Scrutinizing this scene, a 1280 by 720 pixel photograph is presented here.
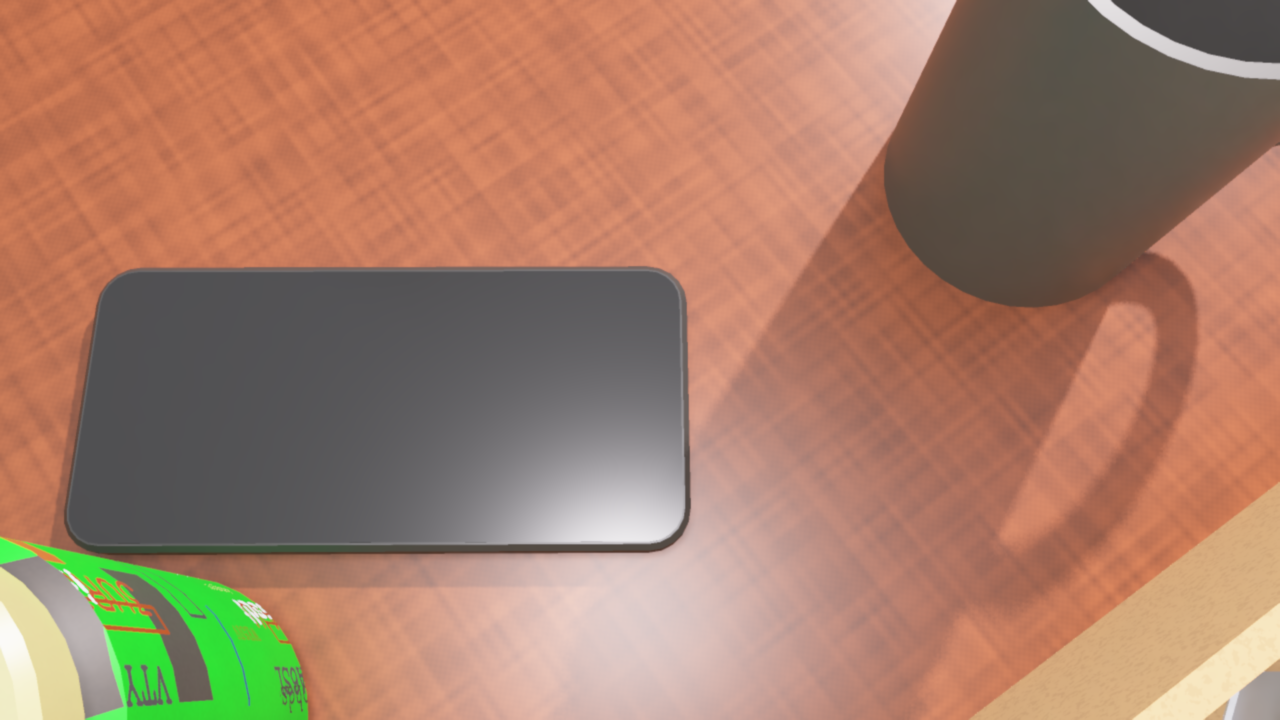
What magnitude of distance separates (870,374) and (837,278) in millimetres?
28

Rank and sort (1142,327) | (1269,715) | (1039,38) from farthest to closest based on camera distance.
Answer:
(1142,327), (1269,715), (1039,38)

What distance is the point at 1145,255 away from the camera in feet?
0.92

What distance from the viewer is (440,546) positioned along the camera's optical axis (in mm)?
249

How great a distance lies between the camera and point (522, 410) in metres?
0.26

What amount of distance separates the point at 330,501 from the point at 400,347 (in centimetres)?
4.2

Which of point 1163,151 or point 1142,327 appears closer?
point 1163,151

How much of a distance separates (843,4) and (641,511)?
0.531 feet

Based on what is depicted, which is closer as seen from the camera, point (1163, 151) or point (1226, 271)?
point (1163, 151)

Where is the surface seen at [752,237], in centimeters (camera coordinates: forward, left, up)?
(28.1, -3.1, 3.3)

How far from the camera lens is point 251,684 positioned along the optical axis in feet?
0.68

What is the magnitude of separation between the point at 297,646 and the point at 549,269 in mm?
112

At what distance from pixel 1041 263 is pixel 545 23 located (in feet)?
0.51

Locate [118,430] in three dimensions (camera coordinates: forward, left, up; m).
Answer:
(0.256, 0.130, -0.018)

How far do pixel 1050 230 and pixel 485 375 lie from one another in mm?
139

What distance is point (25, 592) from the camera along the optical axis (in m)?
0.15

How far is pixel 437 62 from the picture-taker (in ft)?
0.97

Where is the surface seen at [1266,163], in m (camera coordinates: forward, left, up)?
(0.289, -0.175, 0.055)

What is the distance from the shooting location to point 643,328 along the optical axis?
26.5cm

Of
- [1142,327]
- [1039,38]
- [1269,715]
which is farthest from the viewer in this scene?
[1142,327]

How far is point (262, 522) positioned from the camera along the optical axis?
0.820ft

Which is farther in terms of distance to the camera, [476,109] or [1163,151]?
[476,109]

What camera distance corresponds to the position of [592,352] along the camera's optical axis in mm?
263
